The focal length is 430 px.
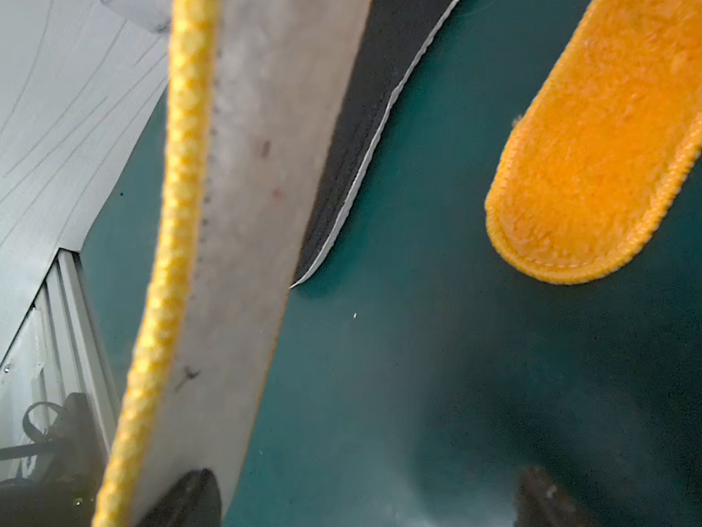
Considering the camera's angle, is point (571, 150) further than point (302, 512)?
No

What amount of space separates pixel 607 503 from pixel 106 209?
0.512 m

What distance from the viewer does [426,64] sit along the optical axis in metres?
0.218

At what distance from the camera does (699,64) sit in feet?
0.453

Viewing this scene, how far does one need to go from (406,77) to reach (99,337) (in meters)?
0.346

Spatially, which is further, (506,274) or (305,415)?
(305,415)

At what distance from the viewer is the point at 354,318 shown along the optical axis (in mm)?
203

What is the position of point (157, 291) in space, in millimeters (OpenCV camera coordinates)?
(-31, 4, 70)

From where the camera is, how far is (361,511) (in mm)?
175

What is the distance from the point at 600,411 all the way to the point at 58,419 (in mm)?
378

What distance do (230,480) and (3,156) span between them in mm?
508

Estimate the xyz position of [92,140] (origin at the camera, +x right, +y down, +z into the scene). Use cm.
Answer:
(-28.4, -12.6, 47.4)

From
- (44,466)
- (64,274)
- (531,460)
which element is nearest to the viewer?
(531,460)

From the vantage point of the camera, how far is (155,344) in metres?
0.071

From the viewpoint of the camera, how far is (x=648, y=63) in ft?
0.480

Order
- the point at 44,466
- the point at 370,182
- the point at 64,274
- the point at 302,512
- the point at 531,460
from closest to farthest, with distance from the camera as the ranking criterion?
the point at 531,460, the point at 302,512, the point at 370,182, the point at 44,466, the point at 64,274

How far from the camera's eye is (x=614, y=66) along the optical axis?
15.1 centimetres

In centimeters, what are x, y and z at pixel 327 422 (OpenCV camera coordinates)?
(-1.0, 6.7, 19.7)

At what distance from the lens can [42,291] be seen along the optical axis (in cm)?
52.7

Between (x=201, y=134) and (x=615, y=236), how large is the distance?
0.135m

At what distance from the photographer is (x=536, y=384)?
14.7 cm

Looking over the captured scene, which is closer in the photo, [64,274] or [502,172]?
[502,172]

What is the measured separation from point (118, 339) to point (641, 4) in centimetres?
39.6
